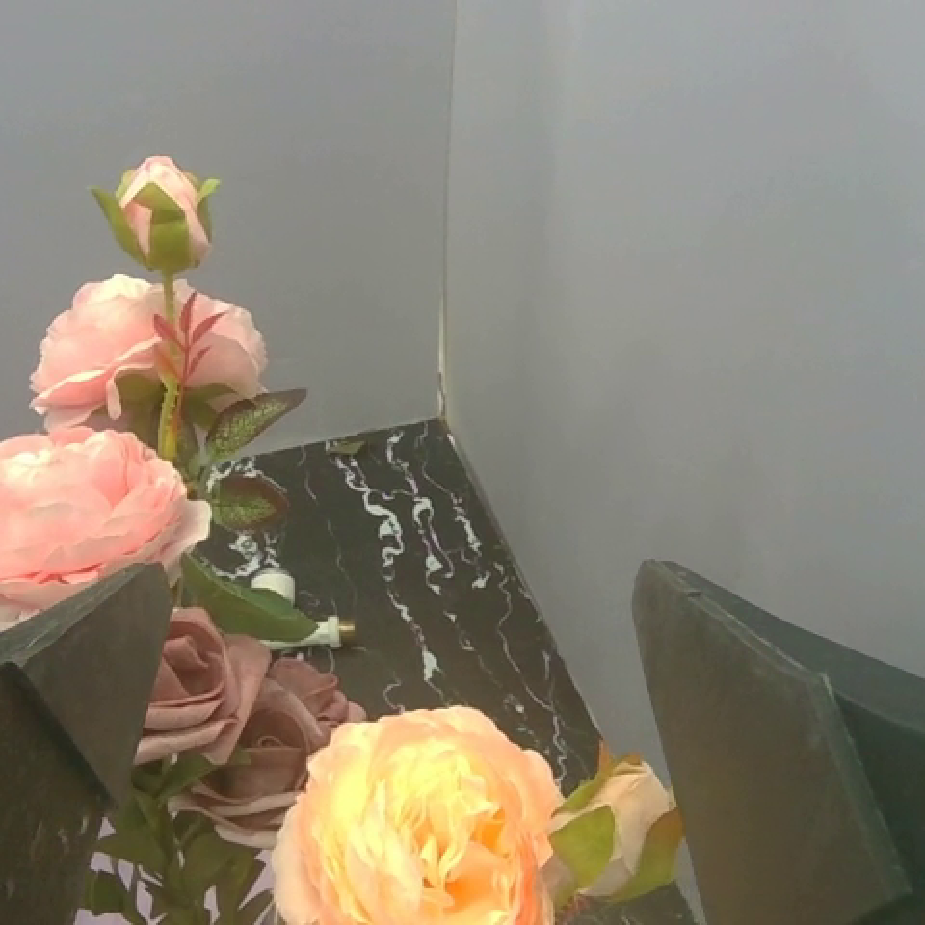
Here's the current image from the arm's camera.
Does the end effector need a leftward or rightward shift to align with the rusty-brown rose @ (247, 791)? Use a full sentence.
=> To grasp the rusty-brown rose @ (247, 791), the jaws have to slide left.
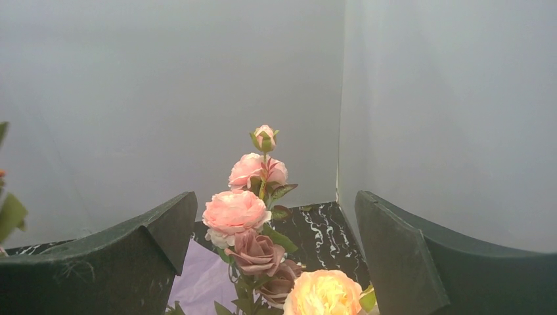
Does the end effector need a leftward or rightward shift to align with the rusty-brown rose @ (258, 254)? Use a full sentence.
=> To grasp the rusty-brown rose @ (258, 254), the jaws have to slide left.
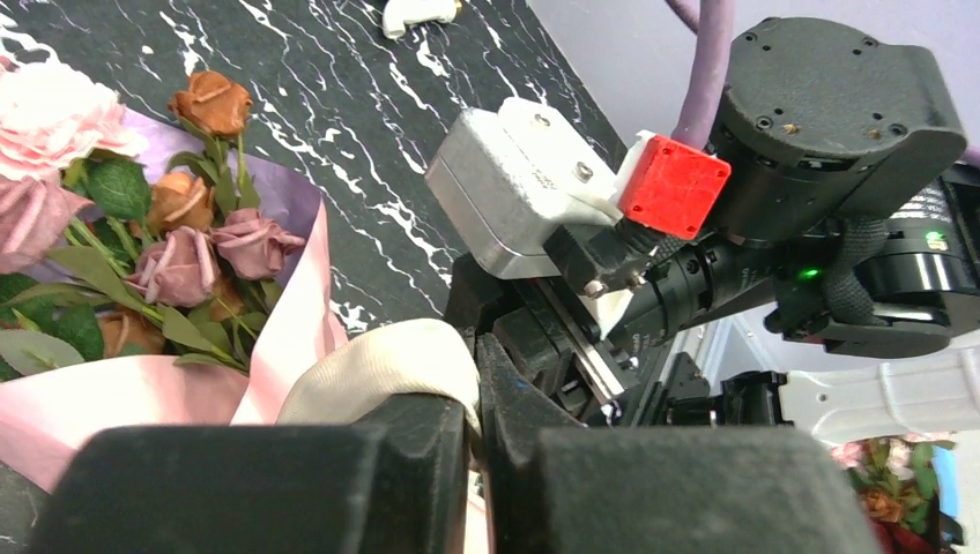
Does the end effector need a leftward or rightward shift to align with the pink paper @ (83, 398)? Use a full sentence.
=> To grasp the pink paper @ (83, 398), the jaws have to slide left.
